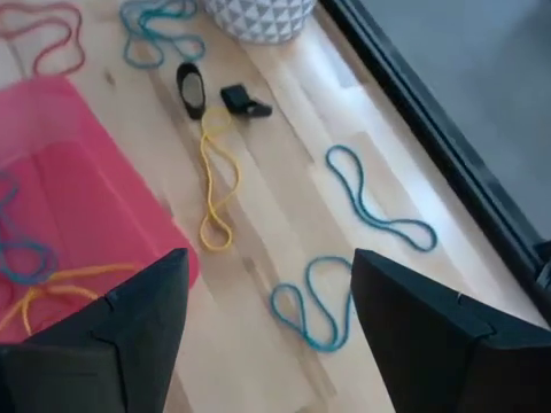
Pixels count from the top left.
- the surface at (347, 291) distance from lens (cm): 32
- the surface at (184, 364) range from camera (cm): 26
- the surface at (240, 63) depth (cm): 39
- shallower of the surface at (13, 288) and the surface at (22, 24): surface at (13, 288)
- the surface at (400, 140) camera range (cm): 41
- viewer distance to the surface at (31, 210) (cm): 27
